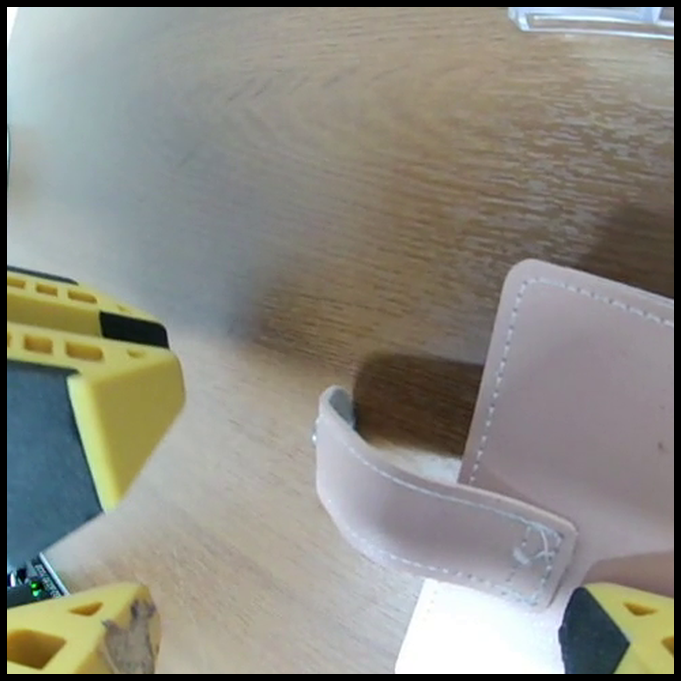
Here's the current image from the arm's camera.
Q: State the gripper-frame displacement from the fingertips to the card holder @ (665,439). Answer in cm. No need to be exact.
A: Right 4 centimeters / up 3 centimeters / forward 1 centimeter
